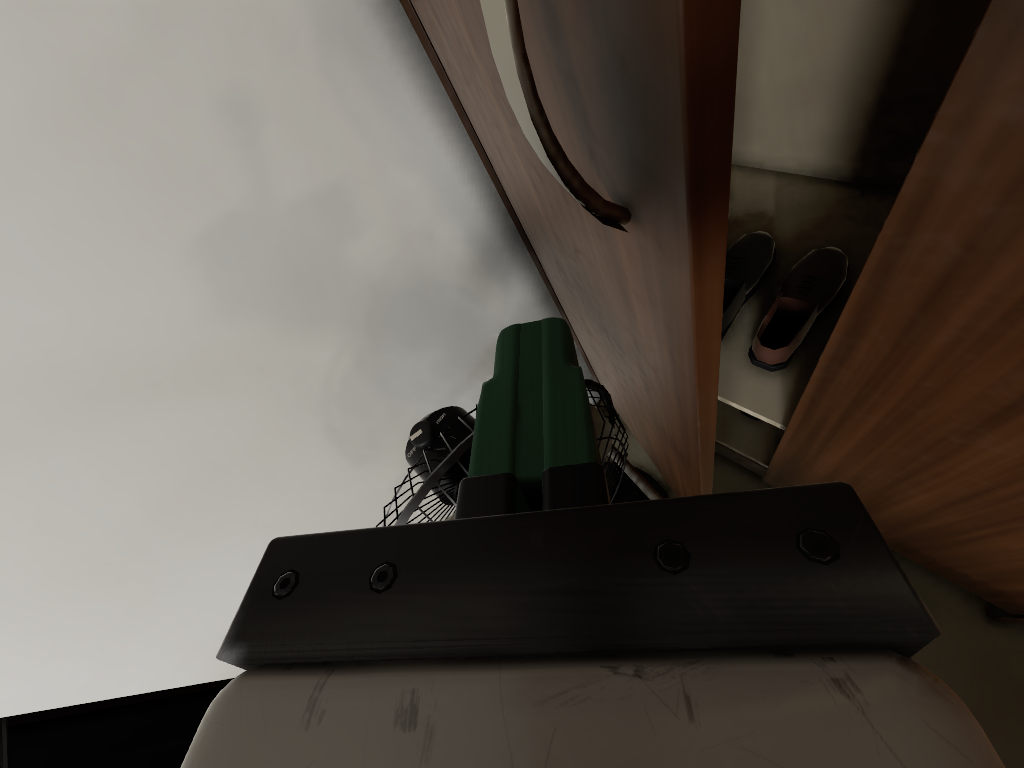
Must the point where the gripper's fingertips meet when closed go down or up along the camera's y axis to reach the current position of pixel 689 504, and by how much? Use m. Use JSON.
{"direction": "down", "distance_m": 0.022}

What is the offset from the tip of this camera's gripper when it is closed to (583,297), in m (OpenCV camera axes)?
(0.074, -0.098, 0.371)

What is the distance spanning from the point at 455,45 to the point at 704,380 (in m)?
0.321

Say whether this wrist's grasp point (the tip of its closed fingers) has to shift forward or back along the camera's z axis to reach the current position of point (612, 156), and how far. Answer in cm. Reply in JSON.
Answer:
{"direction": "forward", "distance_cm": 5.7}

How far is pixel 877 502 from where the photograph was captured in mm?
682

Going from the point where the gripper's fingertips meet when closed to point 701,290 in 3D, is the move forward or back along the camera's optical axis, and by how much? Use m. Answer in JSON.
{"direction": "forward", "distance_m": 0.067}

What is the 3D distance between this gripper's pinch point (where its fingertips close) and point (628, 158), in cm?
10.5

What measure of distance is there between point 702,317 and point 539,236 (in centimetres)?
35.8

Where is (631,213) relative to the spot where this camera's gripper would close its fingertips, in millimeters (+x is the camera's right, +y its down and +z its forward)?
(48, -78, 76)

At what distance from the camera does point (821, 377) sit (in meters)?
0.494

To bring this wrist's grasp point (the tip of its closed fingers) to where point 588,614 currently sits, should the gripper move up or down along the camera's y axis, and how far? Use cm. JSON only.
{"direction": "down", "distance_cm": 3.4}

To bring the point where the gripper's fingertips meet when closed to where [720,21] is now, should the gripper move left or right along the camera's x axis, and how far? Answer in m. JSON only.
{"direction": "right", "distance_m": 0.043}

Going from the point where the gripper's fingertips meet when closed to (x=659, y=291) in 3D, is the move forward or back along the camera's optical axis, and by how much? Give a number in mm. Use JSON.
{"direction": "forward", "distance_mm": 107}

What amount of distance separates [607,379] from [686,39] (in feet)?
2.481

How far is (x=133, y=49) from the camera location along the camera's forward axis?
30.0 cm

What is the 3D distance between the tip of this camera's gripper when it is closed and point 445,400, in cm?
59.7

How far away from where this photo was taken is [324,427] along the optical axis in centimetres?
56.0

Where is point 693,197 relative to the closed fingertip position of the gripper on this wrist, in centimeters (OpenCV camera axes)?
(5.4, -6.2, 2.0)

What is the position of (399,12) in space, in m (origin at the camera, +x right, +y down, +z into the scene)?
(-0.109, -0.359, 0.411)

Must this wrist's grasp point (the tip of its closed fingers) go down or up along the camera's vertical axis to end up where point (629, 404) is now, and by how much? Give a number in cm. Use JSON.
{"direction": "down", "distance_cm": 4.0}
